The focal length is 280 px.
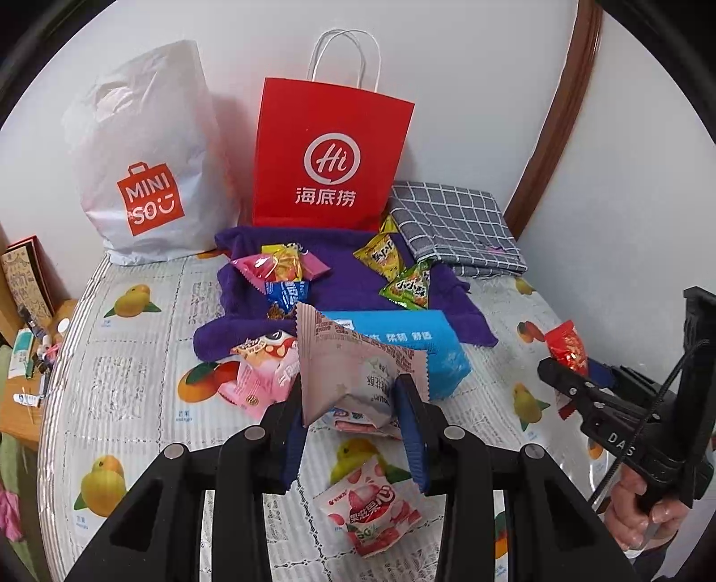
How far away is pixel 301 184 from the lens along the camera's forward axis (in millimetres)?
378

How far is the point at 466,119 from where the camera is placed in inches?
17.76

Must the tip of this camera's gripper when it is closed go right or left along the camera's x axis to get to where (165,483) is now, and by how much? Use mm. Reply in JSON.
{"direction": "left", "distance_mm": 48}

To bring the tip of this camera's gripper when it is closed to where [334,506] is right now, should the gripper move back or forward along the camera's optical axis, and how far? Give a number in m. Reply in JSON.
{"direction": "forward", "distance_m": 0.041}

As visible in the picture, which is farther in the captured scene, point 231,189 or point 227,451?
point 231,189

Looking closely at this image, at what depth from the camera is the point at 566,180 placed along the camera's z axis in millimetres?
496

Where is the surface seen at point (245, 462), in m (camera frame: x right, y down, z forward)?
(-0.029, 0.040, 0.061)

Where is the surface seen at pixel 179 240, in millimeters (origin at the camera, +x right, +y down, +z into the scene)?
(-252, -103, 335)

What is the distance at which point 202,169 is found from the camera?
282 millimetres

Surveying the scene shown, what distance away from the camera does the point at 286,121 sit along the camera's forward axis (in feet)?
0.977

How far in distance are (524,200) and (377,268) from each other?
0.546 metres

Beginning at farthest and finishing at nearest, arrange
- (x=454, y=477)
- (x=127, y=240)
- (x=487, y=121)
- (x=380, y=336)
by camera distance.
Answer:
(x=487, y=121) > (x=127, y=240) > (x=380, y=336) > (x=454, y=477)

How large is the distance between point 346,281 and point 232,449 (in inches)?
13.44

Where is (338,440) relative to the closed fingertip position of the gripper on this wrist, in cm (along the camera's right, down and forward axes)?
(-1.2, 8.4, 10.3)

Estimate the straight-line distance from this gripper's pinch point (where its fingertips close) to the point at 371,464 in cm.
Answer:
12.4

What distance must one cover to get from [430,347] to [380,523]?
0.554ft

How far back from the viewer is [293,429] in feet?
0.261

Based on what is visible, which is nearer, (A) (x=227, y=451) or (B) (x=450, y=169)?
(A) (x=227, y=451)

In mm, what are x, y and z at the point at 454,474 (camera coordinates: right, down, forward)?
(28, 45, 62)

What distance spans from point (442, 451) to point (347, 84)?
1.688 ft

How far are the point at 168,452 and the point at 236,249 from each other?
0.333m

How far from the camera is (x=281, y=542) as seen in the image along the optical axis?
0.498 feet

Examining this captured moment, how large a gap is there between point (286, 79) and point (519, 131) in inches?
22.86

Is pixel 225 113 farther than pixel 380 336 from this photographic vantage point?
Yes

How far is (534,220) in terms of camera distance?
2.065 ft

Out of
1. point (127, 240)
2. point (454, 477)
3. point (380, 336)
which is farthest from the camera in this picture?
point (127, 240)

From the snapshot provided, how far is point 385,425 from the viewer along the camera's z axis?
0.395 ft
